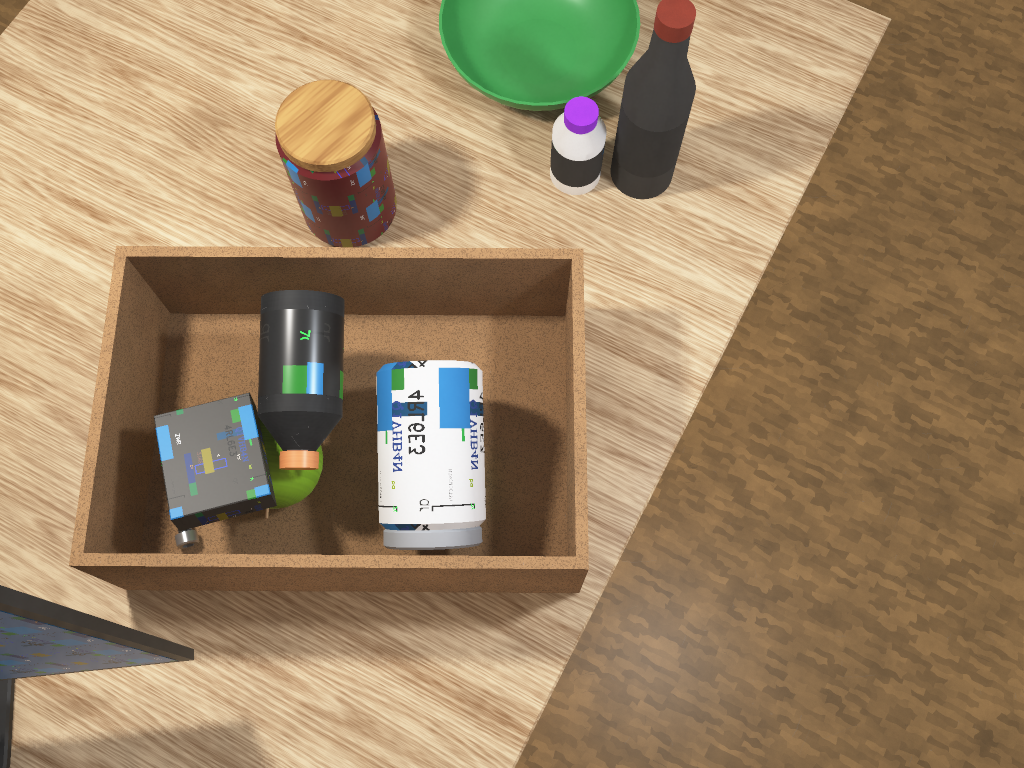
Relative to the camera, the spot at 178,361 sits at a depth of 94.4 cm.
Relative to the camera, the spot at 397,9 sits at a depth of 107.6 cm.
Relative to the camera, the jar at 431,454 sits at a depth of 79.6 cm.
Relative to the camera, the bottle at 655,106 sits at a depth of 86.5 cm.
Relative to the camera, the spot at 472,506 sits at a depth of 80.9 cm.
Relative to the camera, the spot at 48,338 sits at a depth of 95.5 cm.
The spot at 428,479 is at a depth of 79.5 cm.
